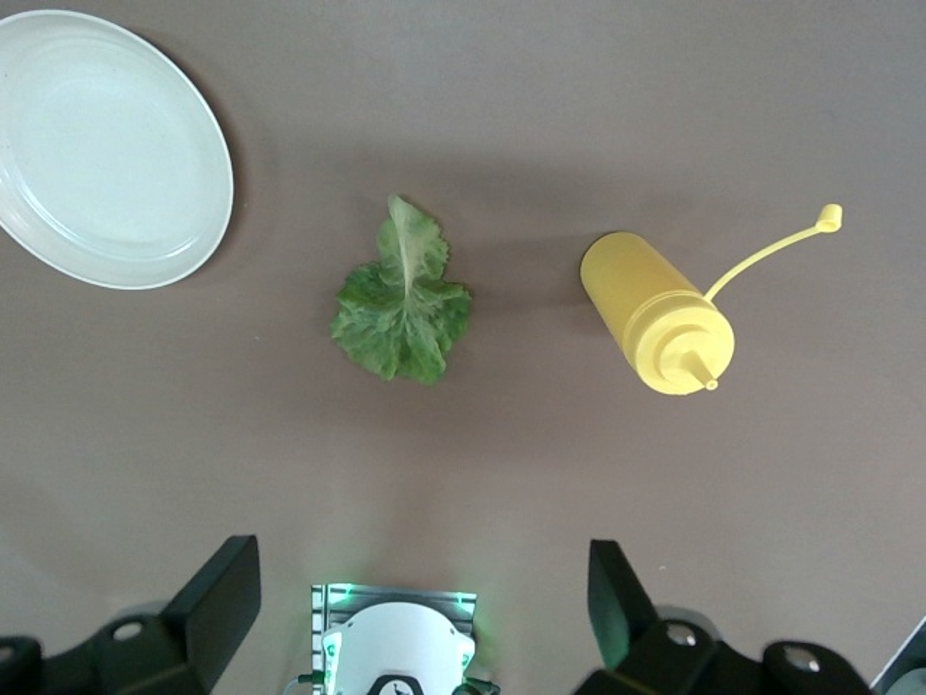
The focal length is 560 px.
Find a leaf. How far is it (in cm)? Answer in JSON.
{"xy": [400, 319], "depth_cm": 49.0}
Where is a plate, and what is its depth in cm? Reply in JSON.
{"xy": [117, 188], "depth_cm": 44.6}
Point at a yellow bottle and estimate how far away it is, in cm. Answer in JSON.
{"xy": [673, 336], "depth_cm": 33.3}
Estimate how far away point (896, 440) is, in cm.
58.6
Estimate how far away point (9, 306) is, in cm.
49.5
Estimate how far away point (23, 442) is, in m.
0.562
